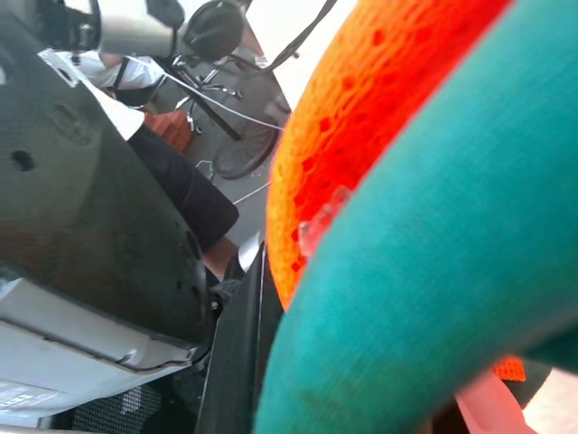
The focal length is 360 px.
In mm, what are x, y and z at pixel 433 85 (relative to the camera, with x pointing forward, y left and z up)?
(62, -26, 23)

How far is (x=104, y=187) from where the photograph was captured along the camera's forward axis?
19.9 cm

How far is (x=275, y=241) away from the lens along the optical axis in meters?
0.069

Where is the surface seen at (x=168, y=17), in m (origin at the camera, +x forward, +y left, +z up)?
(0.331, 0.108, 0.187)

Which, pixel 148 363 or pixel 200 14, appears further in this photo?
pixel 200 14

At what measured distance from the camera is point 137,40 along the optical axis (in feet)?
1.108

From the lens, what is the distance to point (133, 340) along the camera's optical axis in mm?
182

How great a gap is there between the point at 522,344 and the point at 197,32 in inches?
14.30

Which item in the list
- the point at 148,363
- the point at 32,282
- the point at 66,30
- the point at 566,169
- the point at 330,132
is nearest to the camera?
the point at 566,169

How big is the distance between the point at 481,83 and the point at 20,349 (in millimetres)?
180

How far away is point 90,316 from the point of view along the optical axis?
15.9cm

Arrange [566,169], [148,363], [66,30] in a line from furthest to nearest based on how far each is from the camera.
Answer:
[66,30] > [148,363] > [566,169]

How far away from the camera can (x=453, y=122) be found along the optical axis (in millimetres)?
47

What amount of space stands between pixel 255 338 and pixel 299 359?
11 mm

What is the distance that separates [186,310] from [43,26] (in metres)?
0.272

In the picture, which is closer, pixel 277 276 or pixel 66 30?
pixel 277 276

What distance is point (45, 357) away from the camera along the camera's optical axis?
152mm

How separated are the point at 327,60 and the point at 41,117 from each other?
0.587 ft

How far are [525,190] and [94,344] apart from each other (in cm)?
18.2

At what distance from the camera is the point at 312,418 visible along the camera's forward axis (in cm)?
5.3

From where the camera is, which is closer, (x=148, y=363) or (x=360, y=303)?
(x=360, y=303)

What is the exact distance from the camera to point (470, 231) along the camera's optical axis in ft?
0.149

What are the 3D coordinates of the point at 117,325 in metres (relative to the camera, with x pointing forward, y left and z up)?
(0.172, 0.081, -0.053)
